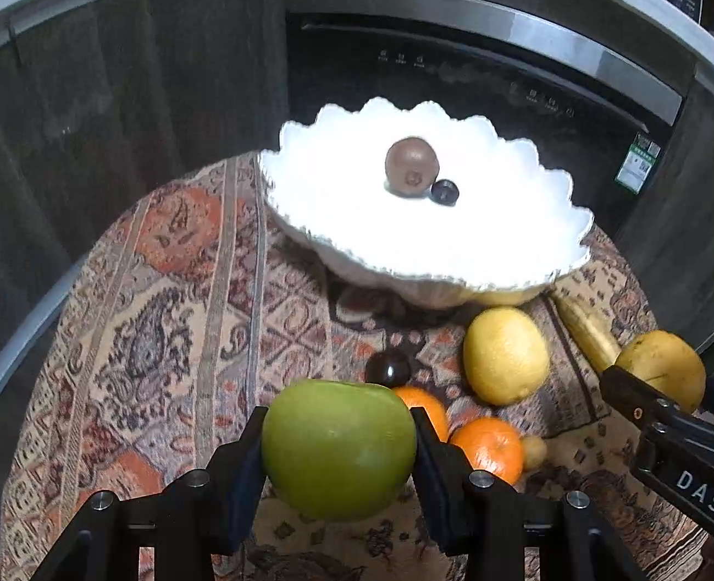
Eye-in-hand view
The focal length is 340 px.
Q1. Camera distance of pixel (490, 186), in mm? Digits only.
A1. 339

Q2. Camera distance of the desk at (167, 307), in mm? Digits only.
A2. 232

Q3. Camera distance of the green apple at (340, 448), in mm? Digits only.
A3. 79

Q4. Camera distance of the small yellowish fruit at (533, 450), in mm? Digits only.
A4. 164

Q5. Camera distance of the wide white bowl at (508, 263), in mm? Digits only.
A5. 272

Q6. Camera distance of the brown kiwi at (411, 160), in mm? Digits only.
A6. 292

